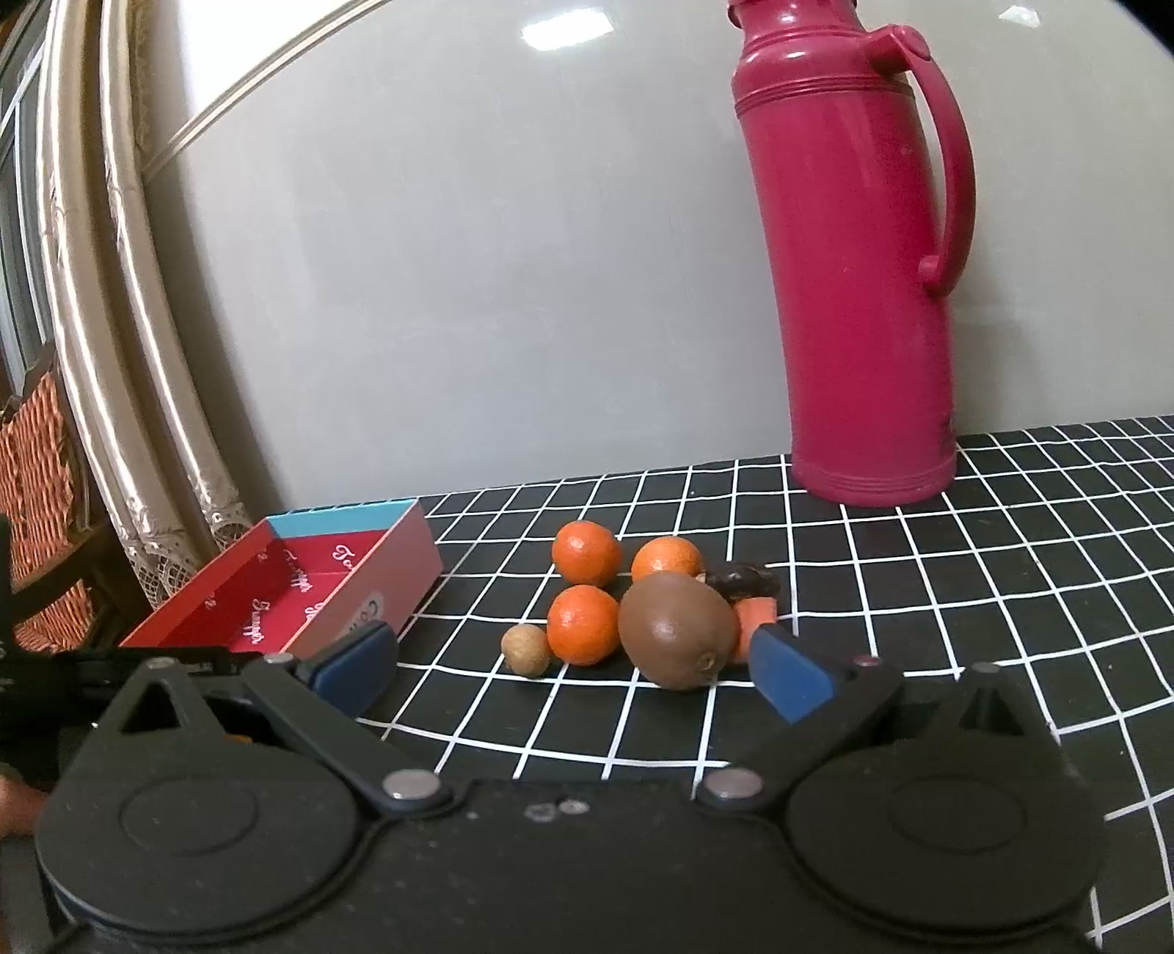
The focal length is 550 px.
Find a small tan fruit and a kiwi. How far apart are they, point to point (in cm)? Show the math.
Small tan fruit: at (525, 649), depth ≈ 26.6 cm
Kiwi: at (676, 641), depth ≈ 22.5 cm
Gap in the image plane ≈ 6.9 cm
Depth gap = 26.6 - 22.5 = 4.1 cm
Total distance = √(gap in the image plane² + depth gap²) = √(6.9² + 4.1²) = 8.0 cm
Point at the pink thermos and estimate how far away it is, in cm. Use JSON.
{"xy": [855, 279], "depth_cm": 27.8}
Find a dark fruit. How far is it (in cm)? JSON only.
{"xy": [742, 579], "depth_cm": 25.2}
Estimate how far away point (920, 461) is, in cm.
31.2
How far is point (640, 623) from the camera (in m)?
0.239
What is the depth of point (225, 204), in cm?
50.7
